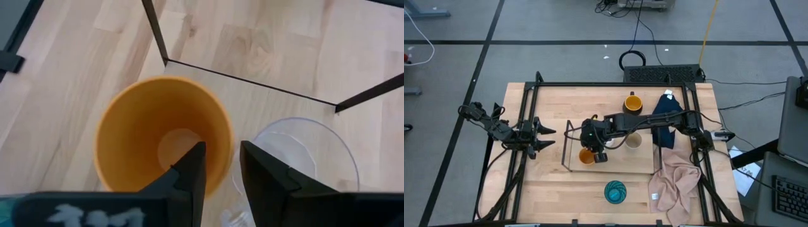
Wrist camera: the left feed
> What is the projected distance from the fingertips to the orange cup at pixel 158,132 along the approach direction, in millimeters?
about 46 millimeters
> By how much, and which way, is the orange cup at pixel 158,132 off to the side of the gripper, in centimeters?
4.5 centimeters left
